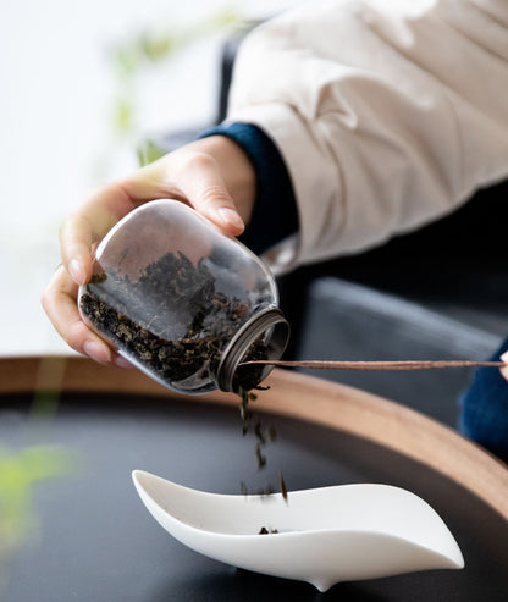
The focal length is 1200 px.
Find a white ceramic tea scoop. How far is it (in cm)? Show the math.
Position in the image: (308, 529)
Opposite edges: (147, 507), (457, 546)
Apparent size = sqrt((457 - 147)^2 + (546 - 507)^2) = 312 px
Actual size: about 14.6 cm
Depth = focal length * actual size / apparent size = 1200 * 14.6 / 312 = 56.2 cm
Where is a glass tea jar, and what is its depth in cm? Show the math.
Position in the image: (183, 302)
Opposite edges: (103, 241), (271, 368)
Apparent size = sqrt((271 - 103)^2 + (368 - 241)^2) = 211 px
Actual size: about 9.4 cm
Depth = focal length * actual size / apparent size = 1200 * 9.4 / 211 = 53.5 cm
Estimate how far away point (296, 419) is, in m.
0.707
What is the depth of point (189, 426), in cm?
69.1
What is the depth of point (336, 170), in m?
0.795
